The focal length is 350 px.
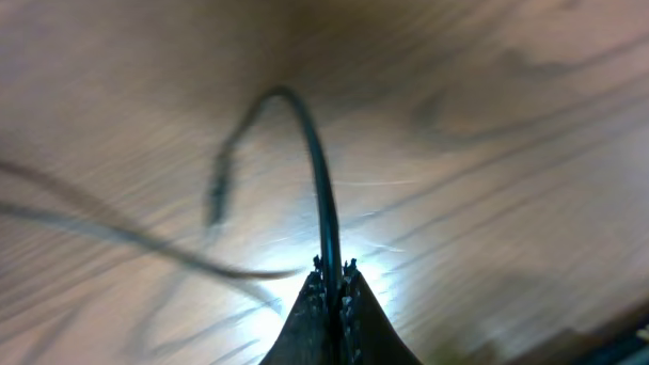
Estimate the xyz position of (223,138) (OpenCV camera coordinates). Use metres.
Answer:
(-0.064, -0.028, 0.221)

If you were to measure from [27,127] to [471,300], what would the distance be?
1.017ft

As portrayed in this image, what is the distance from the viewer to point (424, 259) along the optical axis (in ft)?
0.76

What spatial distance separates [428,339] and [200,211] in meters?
0.18

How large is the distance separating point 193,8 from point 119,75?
0.06 meters

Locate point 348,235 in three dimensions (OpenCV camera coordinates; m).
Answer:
(0.016, 0.035, 0.228)

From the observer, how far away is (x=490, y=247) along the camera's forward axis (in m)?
0.23

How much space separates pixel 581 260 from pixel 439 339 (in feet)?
0.37

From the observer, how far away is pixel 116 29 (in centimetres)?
21.5

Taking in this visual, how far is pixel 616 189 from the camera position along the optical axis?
0.23 metres

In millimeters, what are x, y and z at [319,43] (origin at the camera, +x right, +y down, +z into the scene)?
(-3, -88, 219)

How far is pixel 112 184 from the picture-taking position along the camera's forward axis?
0.726 ft

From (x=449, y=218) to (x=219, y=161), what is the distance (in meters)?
0.16

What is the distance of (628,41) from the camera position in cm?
22.5

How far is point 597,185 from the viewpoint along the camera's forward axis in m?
0.23

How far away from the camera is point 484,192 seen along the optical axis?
0.23 m

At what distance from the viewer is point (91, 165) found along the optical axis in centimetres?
22.0

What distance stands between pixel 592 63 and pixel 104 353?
0.38 metres
